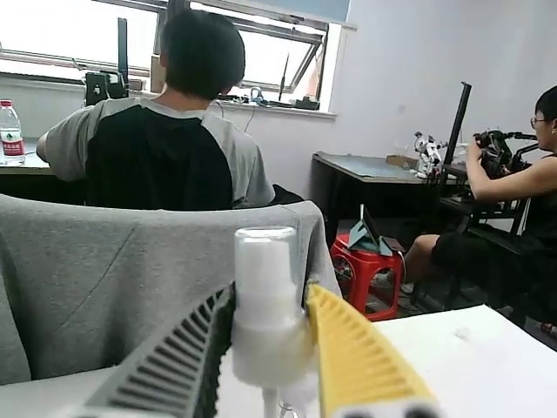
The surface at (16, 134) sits 127.7 centimeters from the camera.
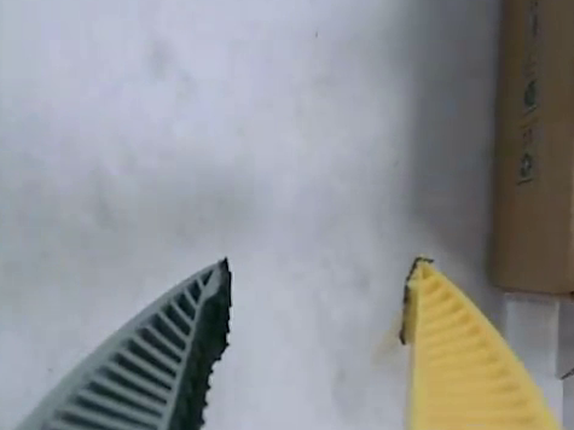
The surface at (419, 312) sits 11.6 centimeters from the camera.
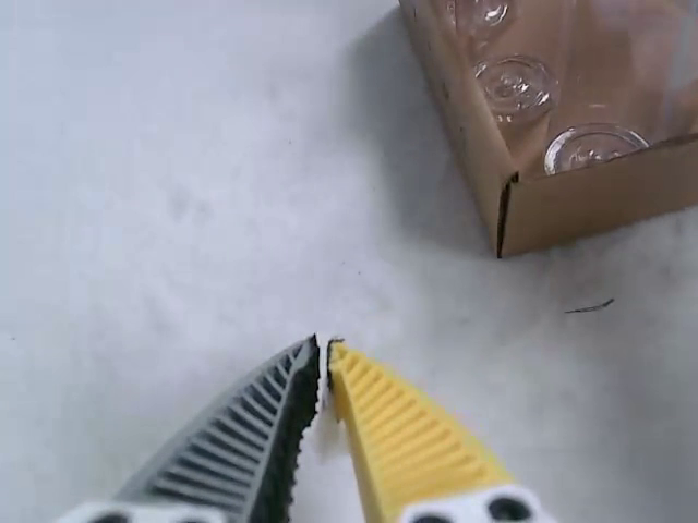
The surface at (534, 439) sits 15.1 centimeters from the camera.
